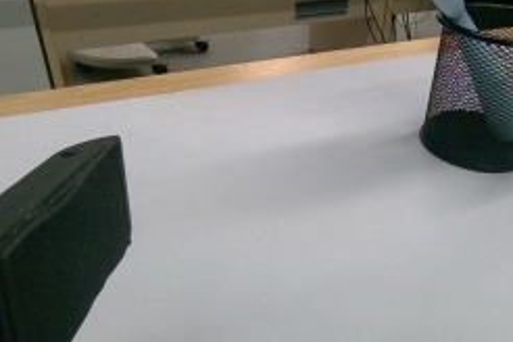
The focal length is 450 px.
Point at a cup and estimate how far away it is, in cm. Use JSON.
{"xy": [499, 61], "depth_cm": 27.9}
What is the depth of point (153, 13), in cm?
140.3
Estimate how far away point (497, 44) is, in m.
0.27
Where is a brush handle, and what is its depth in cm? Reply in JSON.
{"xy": [501, 107], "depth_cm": 29.6}
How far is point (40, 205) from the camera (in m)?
0.07
